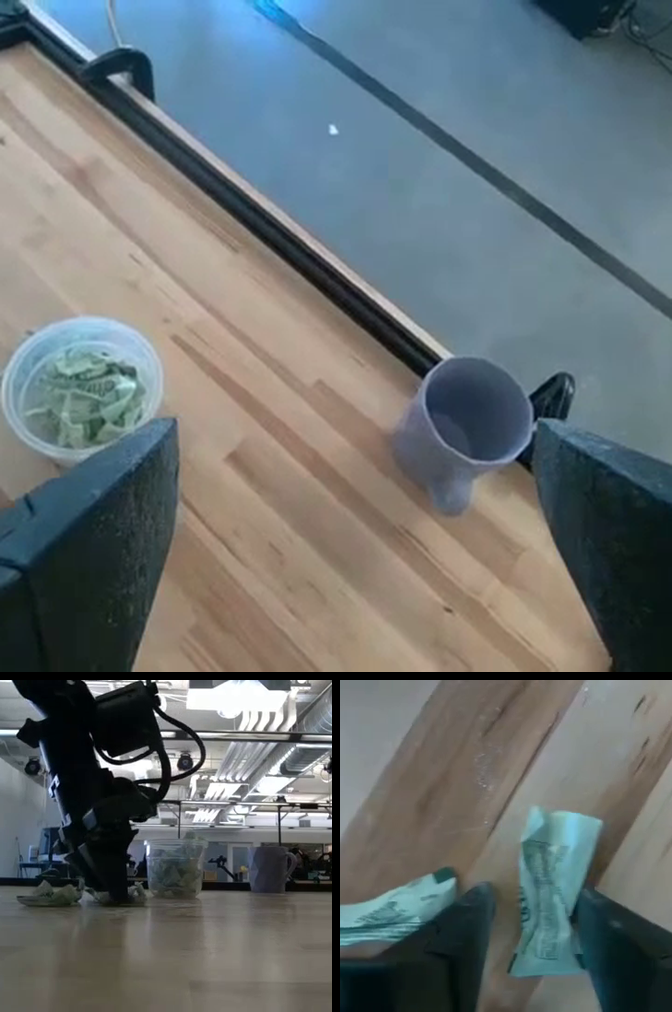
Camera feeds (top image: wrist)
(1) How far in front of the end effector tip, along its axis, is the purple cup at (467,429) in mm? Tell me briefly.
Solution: Still 349 millimetres.
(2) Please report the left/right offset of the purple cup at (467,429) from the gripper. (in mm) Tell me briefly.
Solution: Approximately 120 millimetres right.
